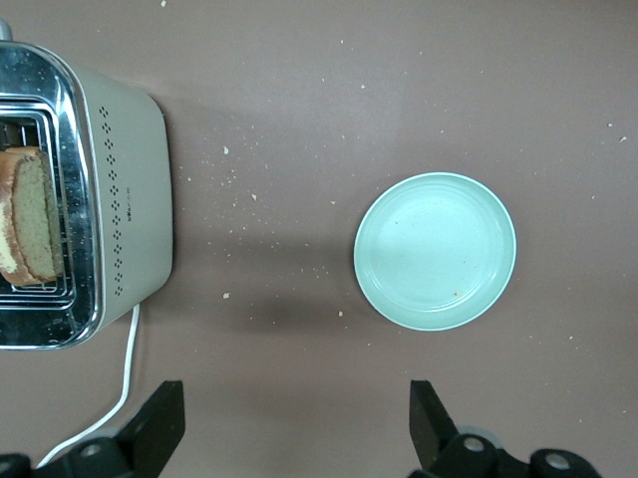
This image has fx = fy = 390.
- How far does pixel (530, 238) lie from the point of view of this shot?
- 49.1 centimetres.
- dist pixel (179, 155) to pixel (530, 238)?
- 45.3 centimetres.
- Taking depth into account, what's the distance between pixel (119, 26) and pixel (214, 29)?
- 11.1 centimetres.
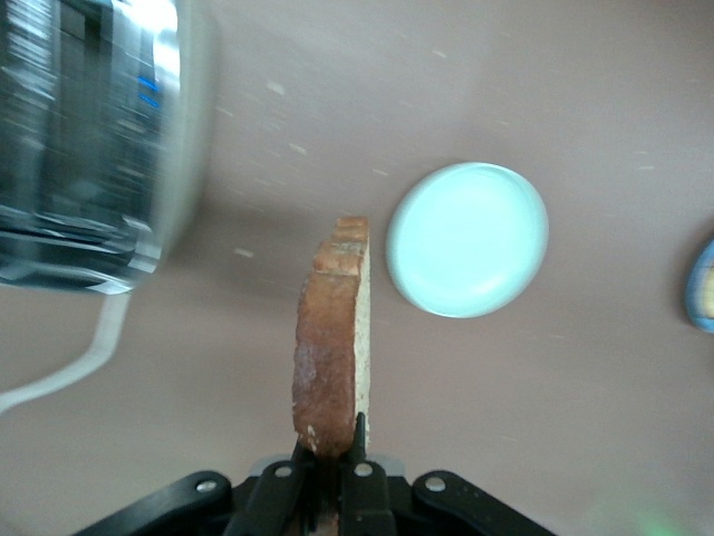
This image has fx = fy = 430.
- How far does pixel (485, 440) lie from the point of view of this shot?
- 67.1 centimetres.
- dist pixel (620, 342) to pixel (485, 440)?
- 25.3 centimetres.
- Taking depth into account, what's the distance between pixel (679, 415) and pixel (320, 418)?
- 84.2 centimetres.
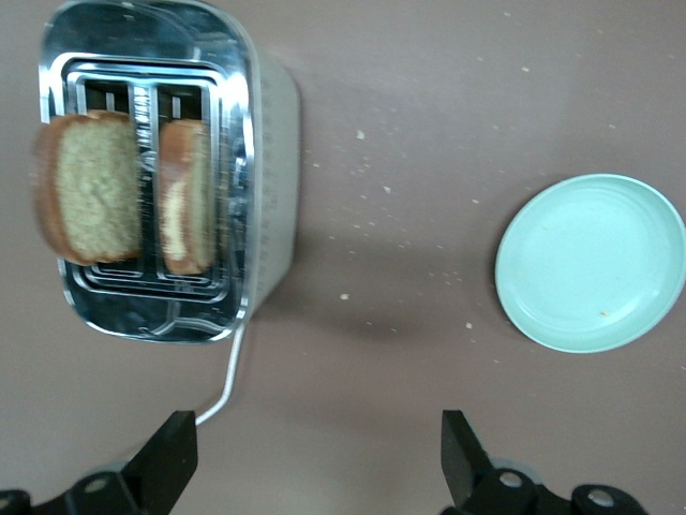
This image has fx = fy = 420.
- How far does pixel (4, 311) lie from the point of view of this shot?
- 53.6 centimetres.
- dist pixel (393, 244) to pixel (258, 403)?
- 27.3 centimetres.
- Taking depth into account, what's the distance between pixel (361, 328) and pixel (4, 311)?
- 46.5 centimetres.
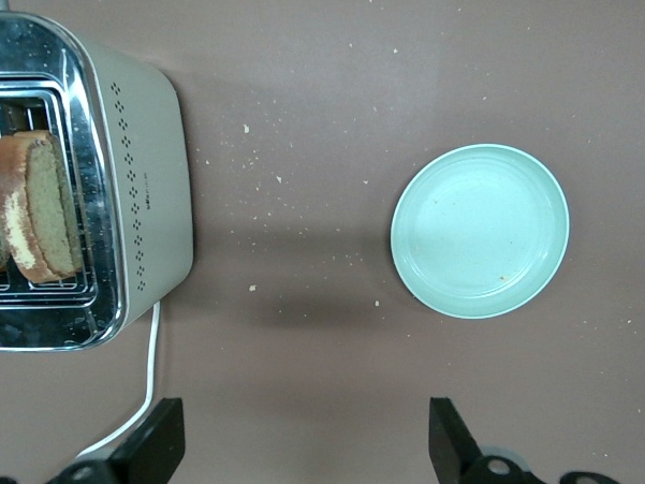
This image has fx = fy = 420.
- How far does pixel (173, 71) lie from the point of view of this shot?
- 45.6 centimetres.
- dist pixel (191, 136) to pixel (335, 221)?
- 18.7 centimetres.
- Taking depth into account, what's the distance between pixel (507, 290) and pixel (249, 151)?
- 34.0 centimetres.
